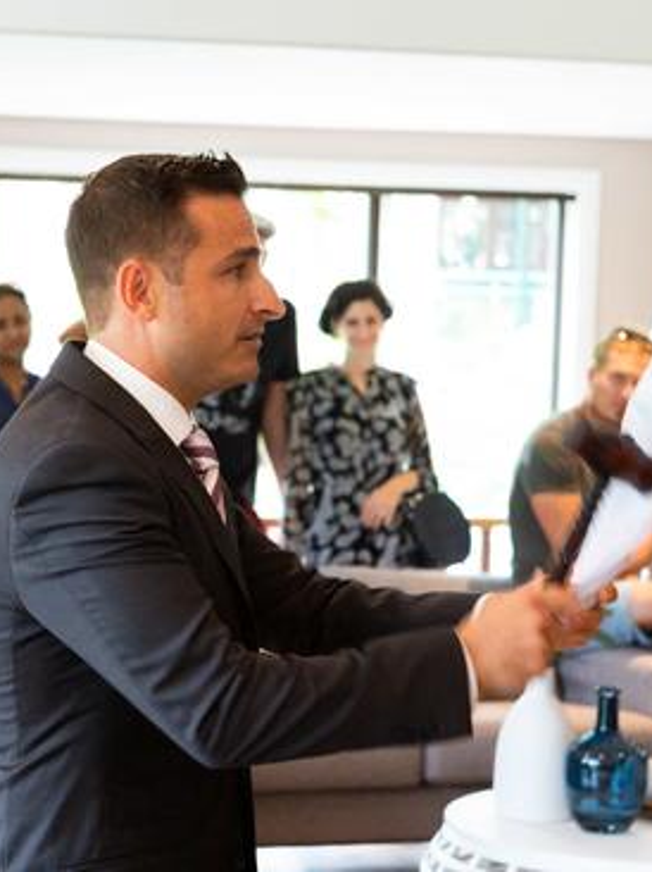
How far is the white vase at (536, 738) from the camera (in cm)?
363.5
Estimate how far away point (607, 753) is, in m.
3.568
